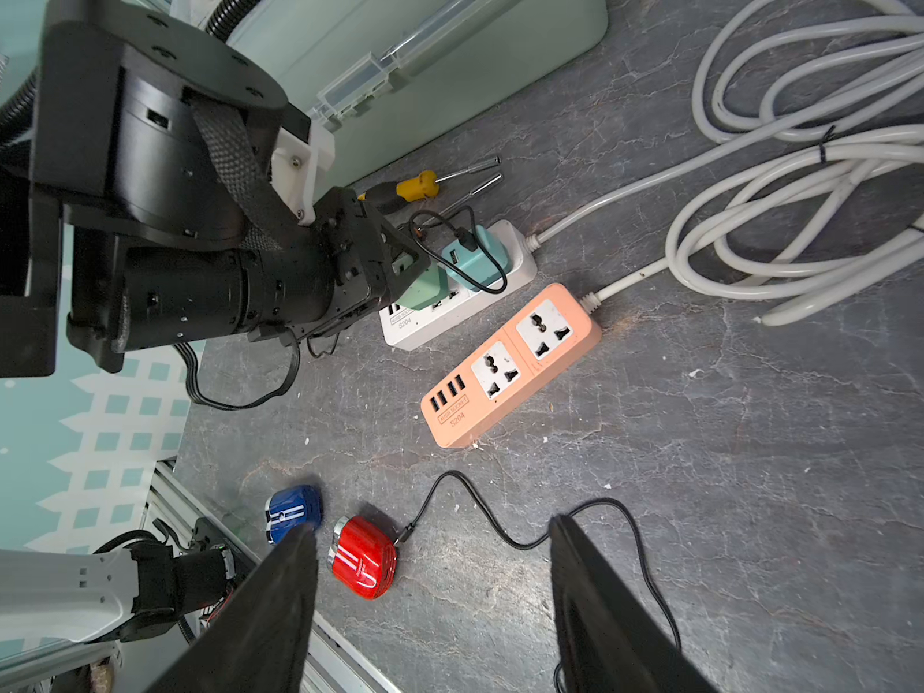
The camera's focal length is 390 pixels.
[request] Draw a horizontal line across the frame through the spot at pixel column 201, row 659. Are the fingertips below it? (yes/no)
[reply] No.
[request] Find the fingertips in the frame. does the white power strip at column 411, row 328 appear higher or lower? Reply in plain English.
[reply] The white power strip at column 411, row 328 is higher in the frame.
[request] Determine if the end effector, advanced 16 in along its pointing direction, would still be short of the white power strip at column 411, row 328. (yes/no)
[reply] No.
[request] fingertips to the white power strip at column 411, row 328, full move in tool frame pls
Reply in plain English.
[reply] In the end effector's own frame, reaching the white power strip at column 411, row 328 takes a move of 0.7 in left, 2.9 in down and 11.0 in forward.
